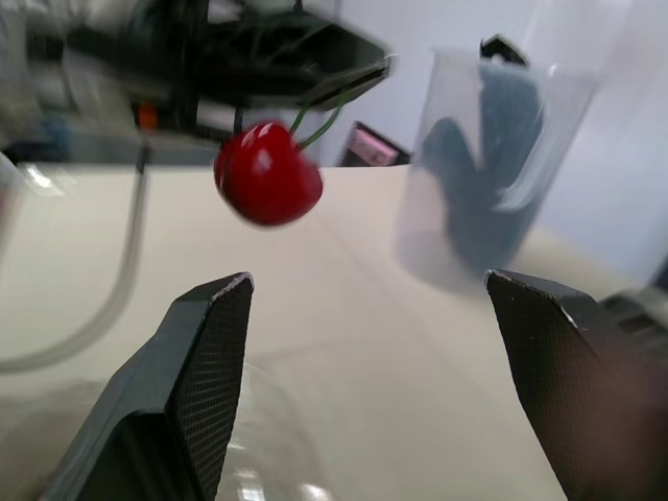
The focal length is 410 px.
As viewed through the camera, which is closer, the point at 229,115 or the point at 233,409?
the point at 233,409

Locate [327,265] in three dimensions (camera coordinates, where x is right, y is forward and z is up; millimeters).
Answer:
(-9, 495, -16)

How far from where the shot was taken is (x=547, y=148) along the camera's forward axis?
39.8 centimetres

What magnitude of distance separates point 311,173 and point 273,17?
50 millimetres

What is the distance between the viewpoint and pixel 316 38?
0.123 metres

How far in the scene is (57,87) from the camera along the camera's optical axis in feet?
0.604

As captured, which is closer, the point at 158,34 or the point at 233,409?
the point at 233,409

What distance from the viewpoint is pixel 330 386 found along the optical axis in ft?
1.116

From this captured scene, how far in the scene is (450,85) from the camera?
43.3 cm

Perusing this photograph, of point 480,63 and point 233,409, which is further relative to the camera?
point 480,63

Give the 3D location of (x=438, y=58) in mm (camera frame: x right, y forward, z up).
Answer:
(118, 458, 219)

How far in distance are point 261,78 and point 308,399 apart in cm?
25.8

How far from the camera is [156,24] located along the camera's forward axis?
0.147m

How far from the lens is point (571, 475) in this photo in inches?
2.66

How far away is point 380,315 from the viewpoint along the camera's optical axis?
0.432 meters

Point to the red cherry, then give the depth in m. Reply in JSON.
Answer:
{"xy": [269, 174], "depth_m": 0.128}

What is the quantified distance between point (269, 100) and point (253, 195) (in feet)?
0.116

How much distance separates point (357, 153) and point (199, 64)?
3.250ft
